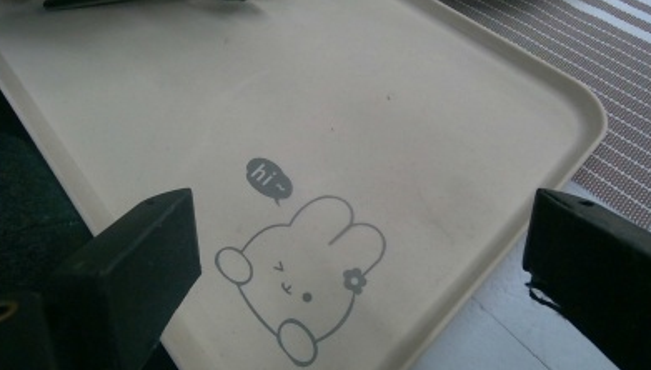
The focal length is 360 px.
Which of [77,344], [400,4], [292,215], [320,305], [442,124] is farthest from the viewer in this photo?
[400,4]

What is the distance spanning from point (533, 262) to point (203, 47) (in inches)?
9.65

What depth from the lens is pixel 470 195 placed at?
0.20 metres

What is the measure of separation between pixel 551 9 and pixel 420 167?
194 millimetres

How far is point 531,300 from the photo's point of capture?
171 millimetres

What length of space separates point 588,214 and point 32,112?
28.4 centimetres

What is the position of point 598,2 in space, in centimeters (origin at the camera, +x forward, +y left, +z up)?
(28.6, -21.9, 14.6)

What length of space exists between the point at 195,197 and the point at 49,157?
83 mm

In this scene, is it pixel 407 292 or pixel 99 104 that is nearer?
pixel 407 292

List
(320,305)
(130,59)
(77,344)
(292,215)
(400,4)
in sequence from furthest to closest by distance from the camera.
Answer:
(400,4), (130,59), (292,215), (320,305), (77,344)

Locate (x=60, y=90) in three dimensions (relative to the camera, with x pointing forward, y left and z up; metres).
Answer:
(0.235, 0.173, 0.062)

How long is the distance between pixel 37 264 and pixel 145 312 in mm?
140

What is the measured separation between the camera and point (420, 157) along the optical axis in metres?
0.21

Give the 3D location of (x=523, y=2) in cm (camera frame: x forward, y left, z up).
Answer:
(28.5, -15.8, 14.6)

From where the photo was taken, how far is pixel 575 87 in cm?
22.3

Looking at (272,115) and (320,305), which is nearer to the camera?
(320,305)

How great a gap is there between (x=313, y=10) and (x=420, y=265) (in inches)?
8.15

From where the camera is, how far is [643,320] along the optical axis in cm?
6.5

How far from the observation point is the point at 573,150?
0.21m

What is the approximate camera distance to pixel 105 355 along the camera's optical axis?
0.06 metres

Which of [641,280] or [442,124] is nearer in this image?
[641,280]

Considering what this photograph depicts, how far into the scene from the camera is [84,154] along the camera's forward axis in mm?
210

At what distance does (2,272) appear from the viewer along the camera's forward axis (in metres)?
0.17
